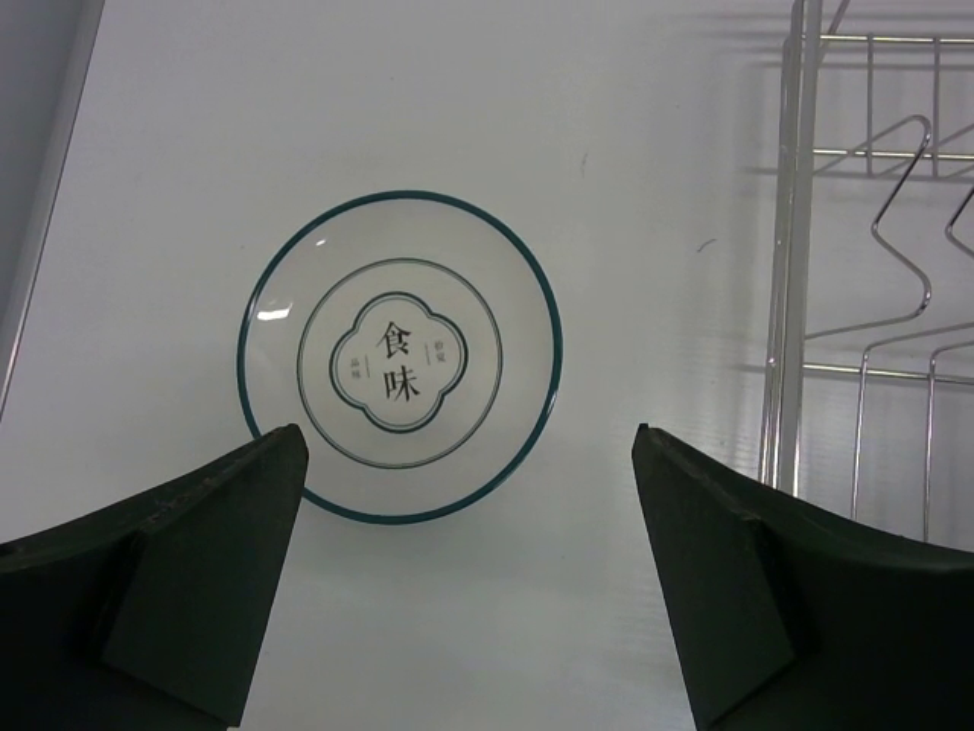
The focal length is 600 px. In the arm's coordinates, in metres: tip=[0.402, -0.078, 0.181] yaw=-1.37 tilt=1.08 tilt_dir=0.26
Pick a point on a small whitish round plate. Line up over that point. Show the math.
Small whitish round plate: pixel (401, 331)
Spot straight below the gripper: (518, 465)
Error right in the picture ~ -0.066 m
Error up in the picture ~ 0.078 m
Picture right, in the arm's axes = (cos(yaw), sin(yaw)) = (cos(-1.37), sin(-1.37)) = (0.199, -0.980)
Picture up, in the arm's axes = (-sin(yaw), cos(yaw)) = (0.980, 0.199)
Move = error right * picture right + error up * picture up = -0.066 * (0.199, -0.980) + 0.078 * (0.980, 0.199) = (0.063, 0.080) m
New position = tip + move = (0.402, -0.078) + (0.063, 0.080) = (0.465, 0.002) m
Length of the move = sqrt(0.063**2 + 0.080**2) = 0.102 m
Lined up already (within 0.02 m)? 0.102 >= 0.02, so no
